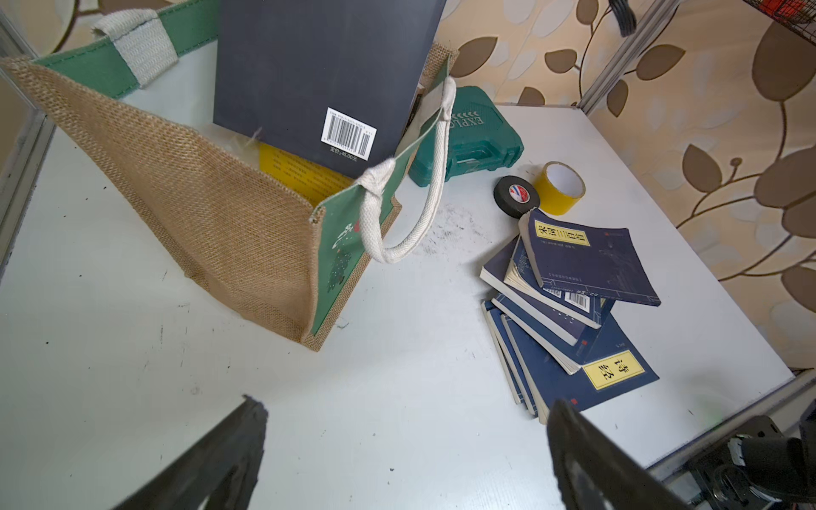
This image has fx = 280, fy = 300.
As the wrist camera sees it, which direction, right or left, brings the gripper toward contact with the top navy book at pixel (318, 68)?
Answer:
left
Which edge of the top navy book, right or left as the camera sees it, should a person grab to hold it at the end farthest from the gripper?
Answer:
left
